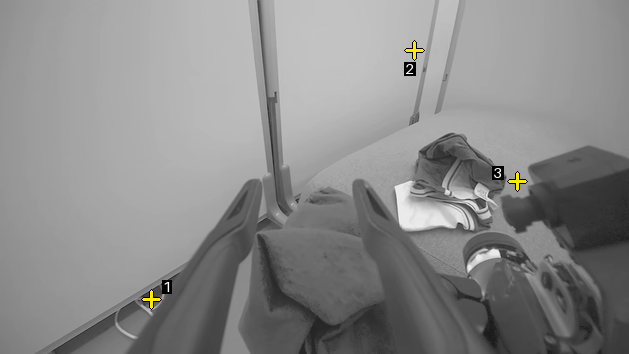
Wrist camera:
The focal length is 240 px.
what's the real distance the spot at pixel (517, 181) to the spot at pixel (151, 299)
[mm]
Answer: That's roughly 988 millimeters.
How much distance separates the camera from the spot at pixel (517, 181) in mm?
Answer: Estimated at 512 millimeters.
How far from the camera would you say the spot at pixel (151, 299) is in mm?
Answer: I'd say 662 millimeters.
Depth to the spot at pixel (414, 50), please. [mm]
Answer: Roughly 1227 millimeters from the viewpoint.
